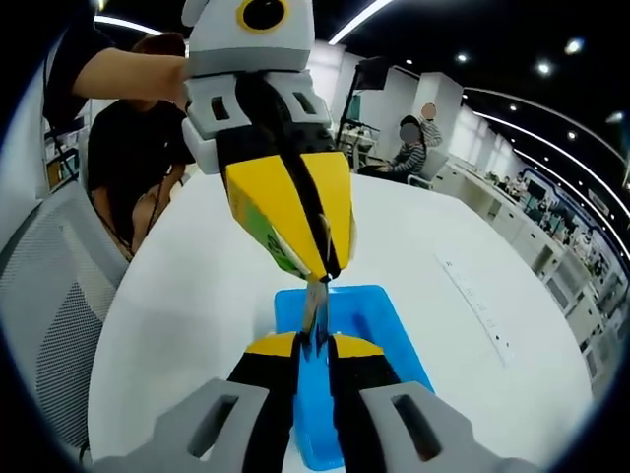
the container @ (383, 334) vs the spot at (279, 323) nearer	spot at (279, 323)
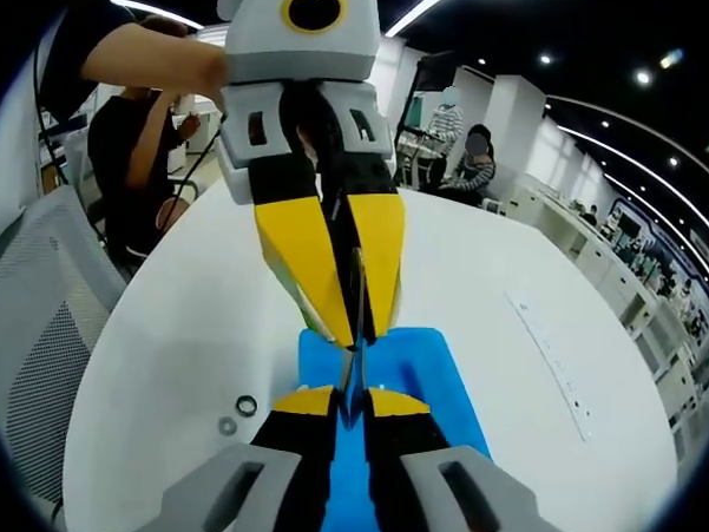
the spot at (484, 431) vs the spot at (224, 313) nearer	spot at (484, 431)
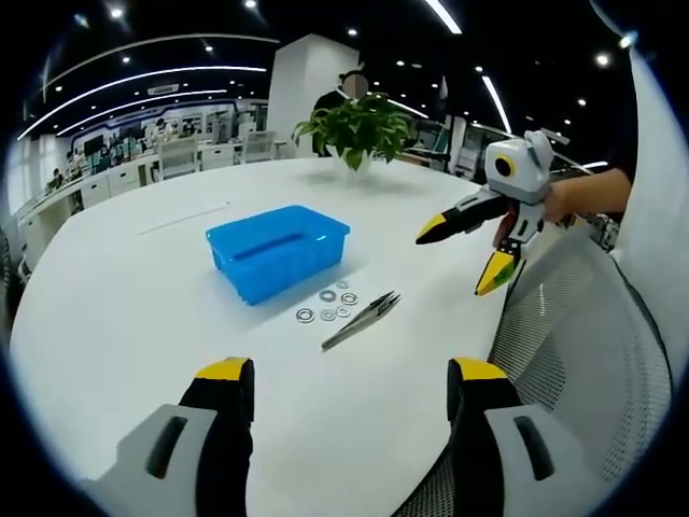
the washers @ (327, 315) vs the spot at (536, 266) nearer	washers @ (327, 315)
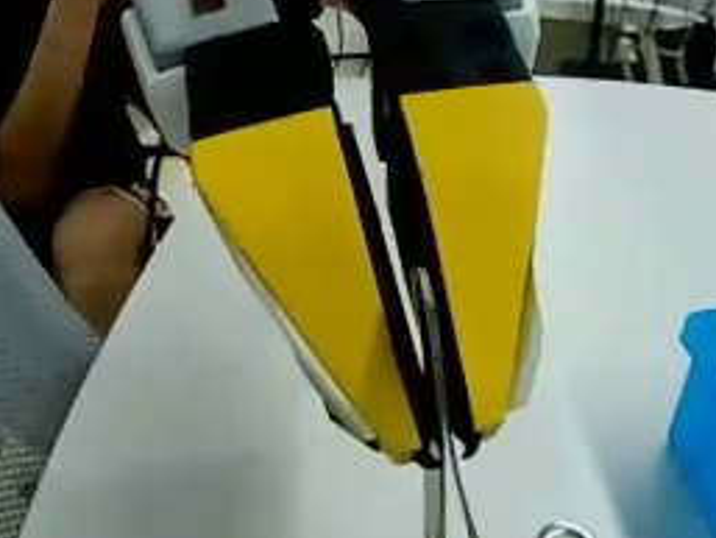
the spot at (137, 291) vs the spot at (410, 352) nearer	spot at (410, 352)
